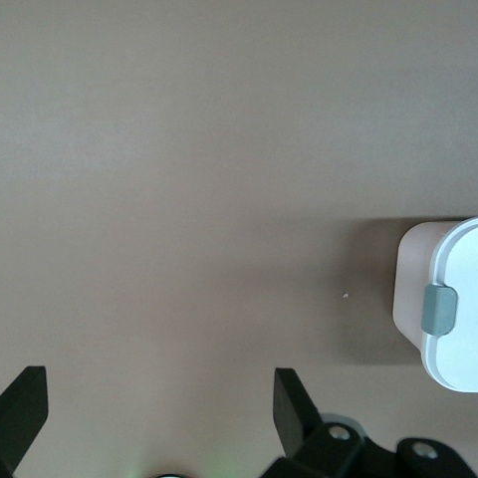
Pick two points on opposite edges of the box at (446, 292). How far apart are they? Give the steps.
Actual size ≈ 21.9 cm
Edge pixels: (446, 222), (446, 386)
Apparent size = 386 − 222 = 164 px
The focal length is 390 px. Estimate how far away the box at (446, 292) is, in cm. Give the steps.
Distance = focal length × actual size / apparent size = 390 × 21.9 / 164 = 52.1 cm
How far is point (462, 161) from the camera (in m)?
0.61
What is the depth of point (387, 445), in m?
0.70
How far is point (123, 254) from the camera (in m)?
0.64
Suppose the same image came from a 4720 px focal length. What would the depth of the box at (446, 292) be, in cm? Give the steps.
Distance = focal length × actual size / apparent size = 4720 × 21.9 / 164 = 630.3 cm
